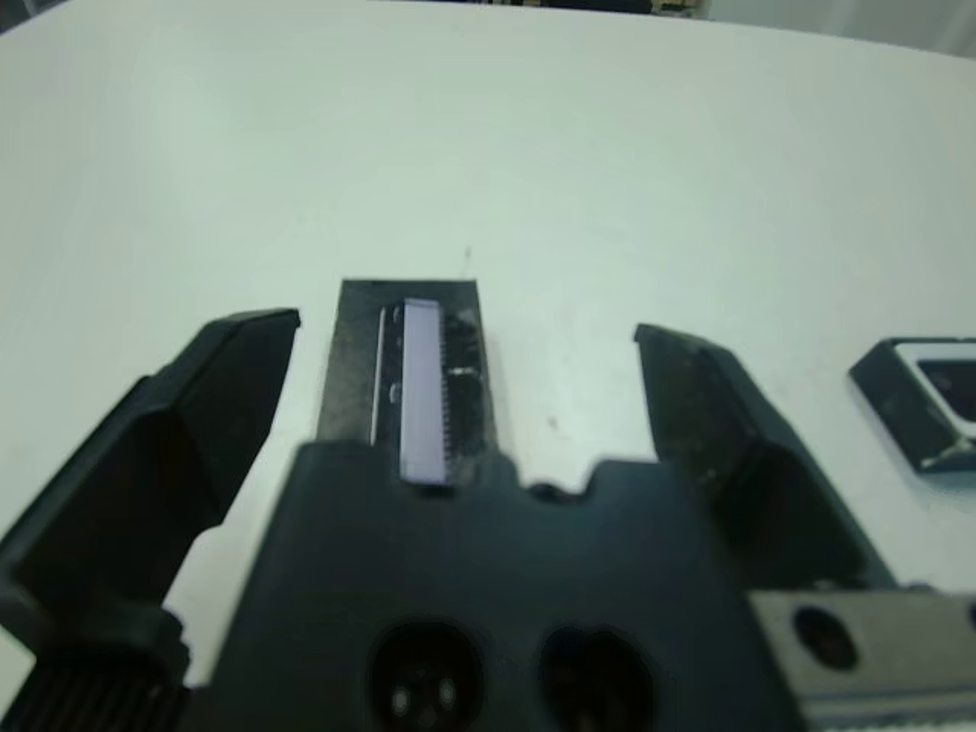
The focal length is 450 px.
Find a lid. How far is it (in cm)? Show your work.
Pixel: (409, 368)
Opposite edges: (326, 385), (490, 387)
Size in pixels = √((490 − 326)² + (387 − 385)²) = 164 px
Real size ≈ 5.1 cm
Distance from the camera = focal length × real size / size in pixels = 450 × 5.1 / 164 = 14.0 cm
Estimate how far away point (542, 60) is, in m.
0.40
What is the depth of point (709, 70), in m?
0.40
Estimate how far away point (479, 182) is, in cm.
26.5
